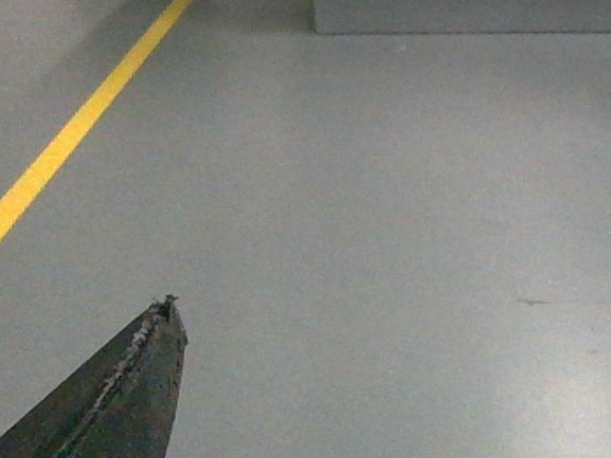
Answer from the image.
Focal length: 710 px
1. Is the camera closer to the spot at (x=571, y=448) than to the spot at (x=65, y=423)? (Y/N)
N
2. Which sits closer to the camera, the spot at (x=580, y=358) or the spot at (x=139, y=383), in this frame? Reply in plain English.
That would be the spot at (x=139, y=383).
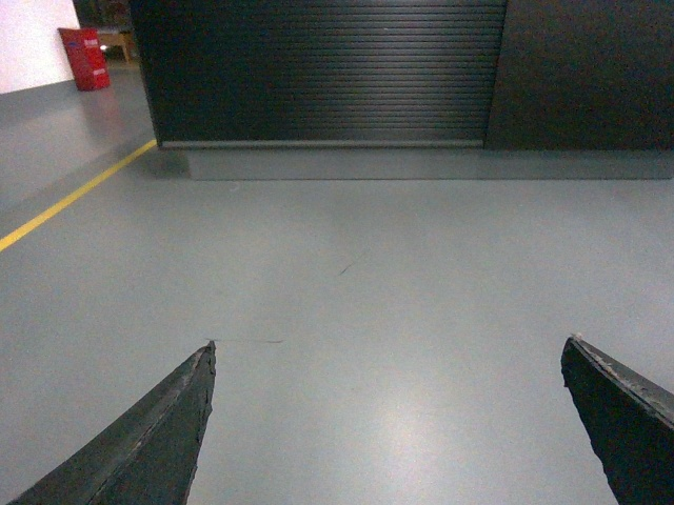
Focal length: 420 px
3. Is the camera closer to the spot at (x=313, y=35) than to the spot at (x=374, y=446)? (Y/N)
N
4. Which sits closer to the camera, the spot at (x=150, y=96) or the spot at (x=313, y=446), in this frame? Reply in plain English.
That would be the spot at (x=313, y=446).
